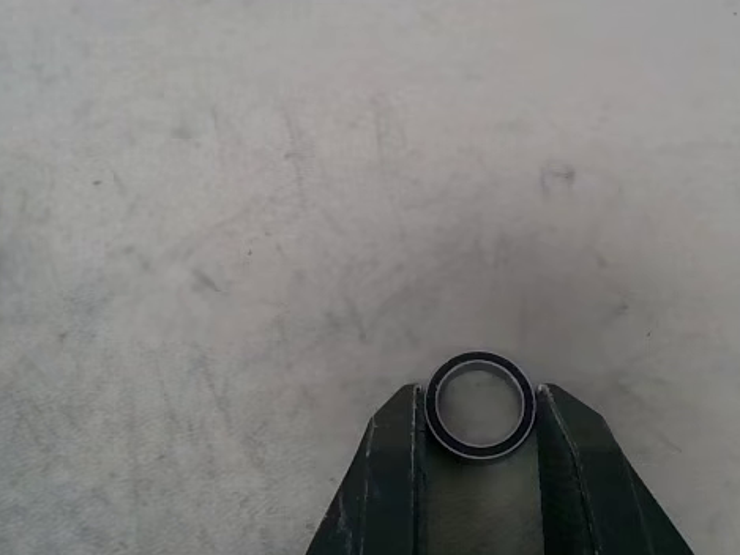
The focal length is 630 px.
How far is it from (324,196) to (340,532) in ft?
0.238

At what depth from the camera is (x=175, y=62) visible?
14.8 cm

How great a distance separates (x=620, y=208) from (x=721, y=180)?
0.024m

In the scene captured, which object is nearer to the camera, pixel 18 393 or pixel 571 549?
pixel 571 549

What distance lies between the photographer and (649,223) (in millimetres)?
122

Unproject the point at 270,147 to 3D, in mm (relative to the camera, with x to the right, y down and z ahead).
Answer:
(-21, -27, 133)

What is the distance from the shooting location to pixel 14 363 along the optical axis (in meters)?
0.108

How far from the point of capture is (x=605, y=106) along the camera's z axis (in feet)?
0.453

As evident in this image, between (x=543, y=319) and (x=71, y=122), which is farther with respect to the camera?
(x=71, y=122)

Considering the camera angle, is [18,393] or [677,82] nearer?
[18,393]

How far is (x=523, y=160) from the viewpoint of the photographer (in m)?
0.130

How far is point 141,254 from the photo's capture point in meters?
0.120

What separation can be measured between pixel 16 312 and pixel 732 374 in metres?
0.128

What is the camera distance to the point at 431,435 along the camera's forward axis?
100 mm

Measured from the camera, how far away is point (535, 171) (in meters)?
0.129

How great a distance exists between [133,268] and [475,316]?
2.52 inches

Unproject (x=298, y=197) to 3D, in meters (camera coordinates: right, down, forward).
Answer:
(-0.014, -0.016, 0.127)

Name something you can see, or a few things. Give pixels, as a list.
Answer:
- small black ring (480,357)
